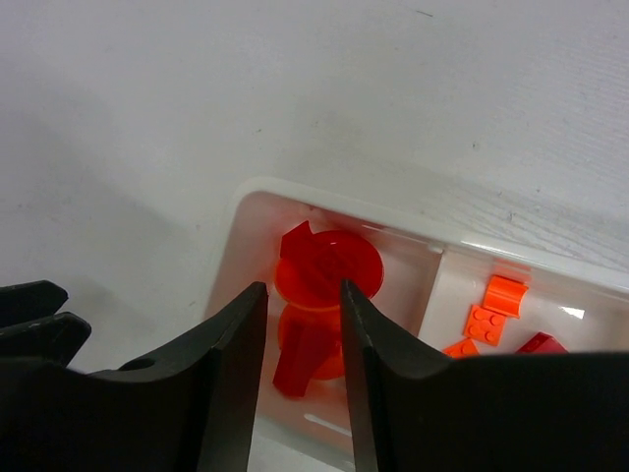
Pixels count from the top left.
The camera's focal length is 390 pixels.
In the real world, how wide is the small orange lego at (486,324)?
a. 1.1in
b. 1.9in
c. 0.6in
c
